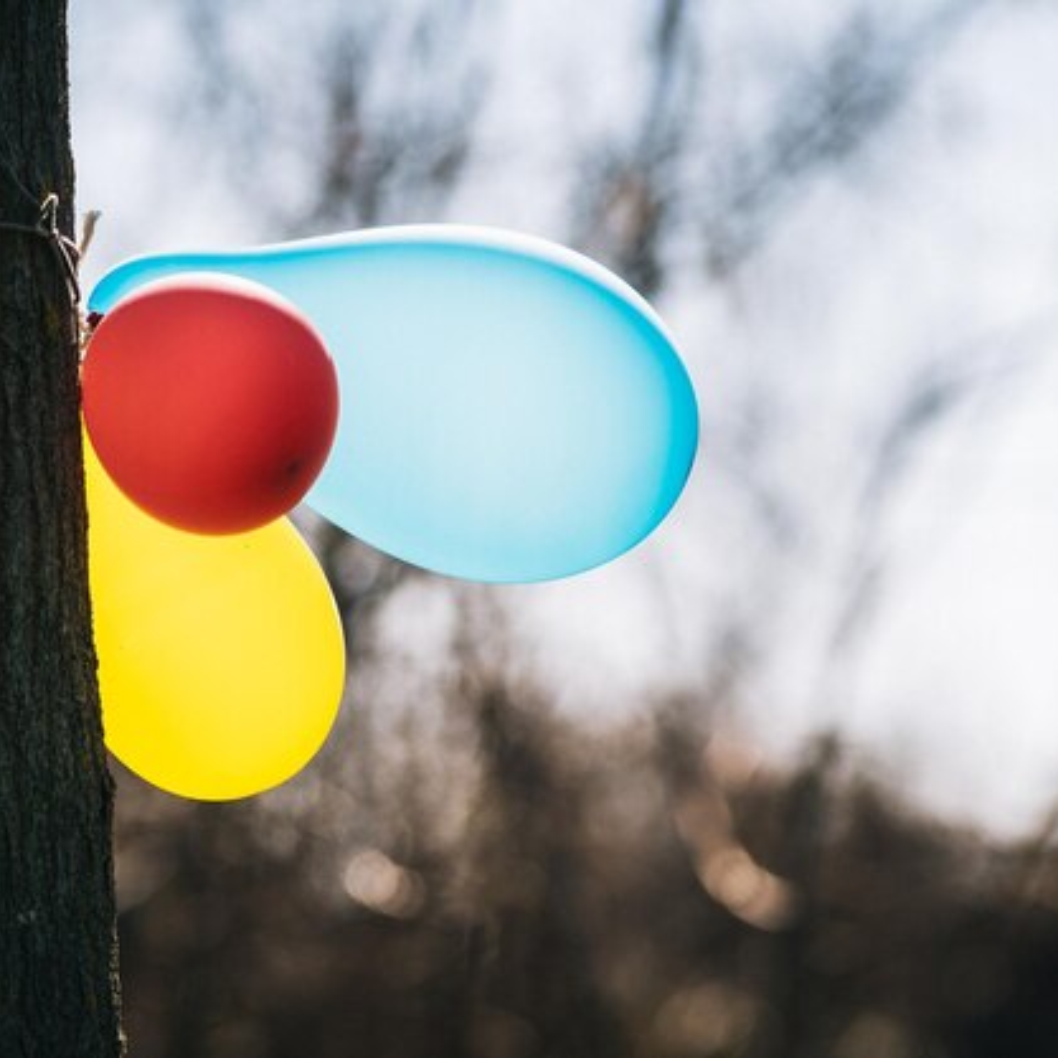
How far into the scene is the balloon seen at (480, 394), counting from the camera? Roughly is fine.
approx. 4 ft

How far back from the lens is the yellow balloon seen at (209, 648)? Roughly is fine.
approx. 4 ft

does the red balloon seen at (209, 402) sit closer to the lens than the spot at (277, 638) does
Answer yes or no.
yes

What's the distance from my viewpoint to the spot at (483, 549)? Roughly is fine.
approx. 4 ft

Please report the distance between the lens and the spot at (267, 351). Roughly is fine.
approx. 4 ft

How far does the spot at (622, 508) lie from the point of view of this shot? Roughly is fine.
approx. 4 ft

